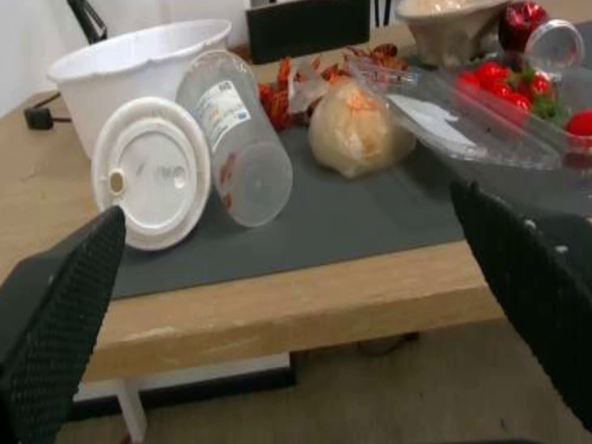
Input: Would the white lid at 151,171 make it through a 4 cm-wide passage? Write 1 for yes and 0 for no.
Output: 0
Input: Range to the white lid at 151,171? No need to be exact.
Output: 29 cm
